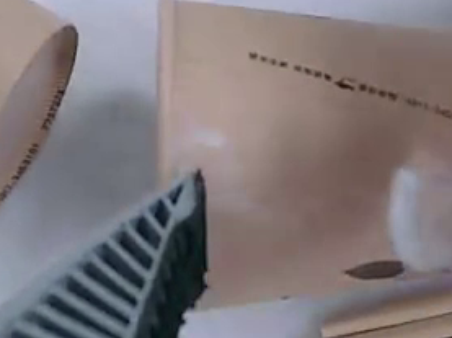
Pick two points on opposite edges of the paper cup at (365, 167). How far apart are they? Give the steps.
Actual size ≈ 5.3 cm
Opposite edges: (365, 23), (365, 281)
Apparent size = 281 − 23 = 258 px
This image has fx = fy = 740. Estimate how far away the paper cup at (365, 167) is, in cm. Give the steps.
Depth = focal length × actual size ÷ apparent size = 740 × 5.3 ÷ 258 = 15.2 cm
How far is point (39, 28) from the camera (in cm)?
16.9
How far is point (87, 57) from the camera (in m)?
0.214
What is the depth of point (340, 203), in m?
0.139
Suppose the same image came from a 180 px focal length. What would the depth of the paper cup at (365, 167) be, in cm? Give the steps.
Depth = focal length × actual size ÷ apparent size = 180 × 5.3 ÷ 258 = 3.7 cm
